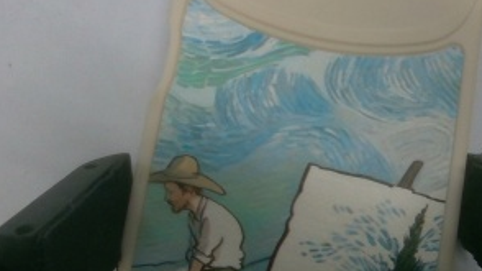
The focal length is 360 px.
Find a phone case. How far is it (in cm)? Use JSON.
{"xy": [289, 237], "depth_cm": 7.4}
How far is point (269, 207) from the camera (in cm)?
7.4
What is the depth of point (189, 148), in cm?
7.7
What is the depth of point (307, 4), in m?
0.081
